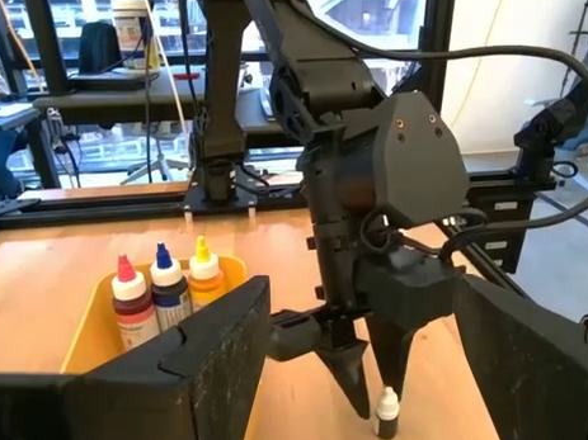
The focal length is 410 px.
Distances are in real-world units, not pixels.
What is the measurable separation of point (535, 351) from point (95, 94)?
3.593ft

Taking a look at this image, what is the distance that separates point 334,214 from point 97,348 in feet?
0.796

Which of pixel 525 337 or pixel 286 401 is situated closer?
pixel 525 337

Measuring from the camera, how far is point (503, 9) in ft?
9.340

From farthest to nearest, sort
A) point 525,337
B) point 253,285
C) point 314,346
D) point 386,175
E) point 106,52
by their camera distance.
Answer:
point 106,52 → point 314,346 → point 386,175 → point 253,285 → point 525,337

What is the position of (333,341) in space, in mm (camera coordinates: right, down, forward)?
(28, 85, 285)

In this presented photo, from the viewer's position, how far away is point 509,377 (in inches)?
2.82

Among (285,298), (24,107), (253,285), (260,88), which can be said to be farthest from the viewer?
(24,107)

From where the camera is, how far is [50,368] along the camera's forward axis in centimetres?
41.7

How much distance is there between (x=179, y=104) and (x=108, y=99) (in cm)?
16.1

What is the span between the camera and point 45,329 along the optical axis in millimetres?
468

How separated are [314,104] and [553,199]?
3.207m

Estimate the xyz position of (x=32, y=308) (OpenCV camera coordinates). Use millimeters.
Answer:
(-312, 106, 500)

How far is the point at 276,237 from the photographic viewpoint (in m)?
0.653

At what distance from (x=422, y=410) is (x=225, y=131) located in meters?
0.461

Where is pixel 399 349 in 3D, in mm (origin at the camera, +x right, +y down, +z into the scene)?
(78, 95, 298)

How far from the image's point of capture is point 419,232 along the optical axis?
26.11 inches

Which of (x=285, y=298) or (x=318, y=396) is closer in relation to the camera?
(x=318, y=396)

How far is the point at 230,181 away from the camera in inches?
28.03

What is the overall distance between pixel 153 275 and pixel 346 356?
0.654 feet

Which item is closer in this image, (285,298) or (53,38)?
(285,298)

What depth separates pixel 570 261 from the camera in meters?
2.123

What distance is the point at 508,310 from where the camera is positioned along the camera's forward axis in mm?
77
